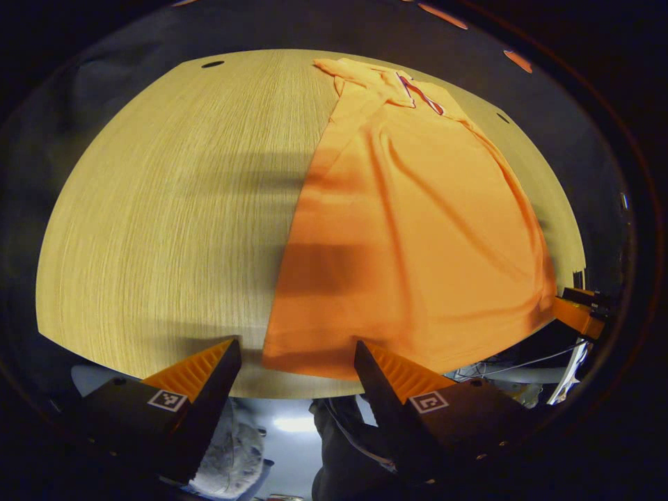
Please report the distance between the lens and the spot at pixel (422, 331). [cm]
~17.3cm.
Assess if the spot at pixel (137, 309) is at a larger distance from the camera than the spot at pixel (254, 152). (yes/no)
No.
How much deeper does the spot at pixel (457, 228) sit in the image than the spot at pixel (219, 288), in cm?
~6.6cm.
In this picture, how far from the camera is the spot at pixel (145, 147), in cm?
~16.9cm.
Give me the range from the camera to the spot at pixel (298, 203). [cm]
~18.2cm.
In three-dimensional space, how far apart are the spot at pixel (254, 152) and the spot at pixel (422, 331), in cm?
~24.6cm.
